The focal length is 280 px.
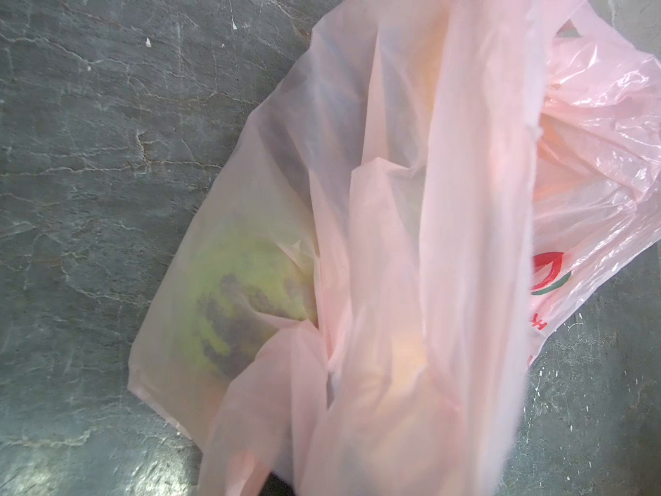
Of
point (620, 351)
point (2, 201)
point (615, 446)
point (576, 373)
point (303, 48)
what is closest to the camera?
point (2, 201)

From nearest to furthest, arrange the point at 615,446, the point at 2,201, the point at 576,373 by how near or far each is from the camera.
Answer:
1. the point at 2,201
2. the point at 576,373
3. the point at 615,446

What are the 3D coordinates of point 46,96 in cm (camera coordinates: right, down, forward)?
(-13.0, -6.5, 11.9)

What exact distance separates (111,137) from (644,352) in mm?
780

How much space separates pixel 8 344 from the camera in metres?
0.108

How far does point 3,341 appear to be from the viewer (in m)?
0.107

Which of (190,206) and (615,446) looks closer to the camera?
(190,206)

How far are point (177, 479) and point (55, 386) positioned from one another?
0.067 m

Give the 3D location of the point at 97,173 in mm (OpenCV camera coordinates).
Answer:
(-111, -33, 127)

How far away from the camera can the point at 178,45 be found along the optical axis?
15.0 centimetres

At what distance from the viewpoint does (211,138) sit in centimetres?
15.5

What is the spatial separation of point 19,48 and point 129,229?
3.42 inches

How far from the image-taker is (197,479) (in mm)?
138

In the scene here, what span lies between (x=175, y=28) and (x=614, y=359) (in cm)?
63.9

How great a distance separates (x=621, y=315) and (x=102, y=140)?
68.6 cm

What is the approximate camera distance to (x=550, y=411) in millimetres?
320

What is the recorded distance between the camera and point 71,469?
0.377 ft

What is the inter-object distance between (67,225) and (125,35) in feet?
0.318

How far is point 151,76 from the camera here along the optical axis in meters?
0.142

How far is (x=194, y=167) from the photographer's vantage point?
0.490 feet

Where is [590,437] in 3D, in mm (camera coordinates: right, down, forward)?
(318, 217, 362)

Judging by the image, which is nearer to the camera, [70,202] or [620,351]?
[70,202]

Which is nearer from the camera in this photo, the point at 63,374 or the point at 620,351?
the point at 63,374
